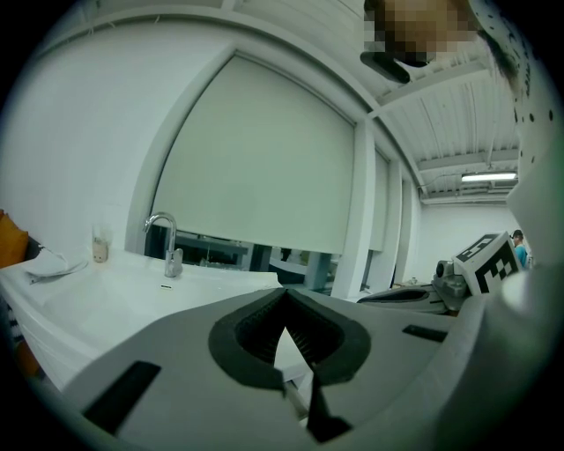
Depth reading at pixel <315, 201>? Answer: 109.4 cm
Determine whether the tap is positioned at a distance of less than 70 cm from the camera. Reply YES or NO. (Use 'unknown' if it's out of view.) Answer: YES
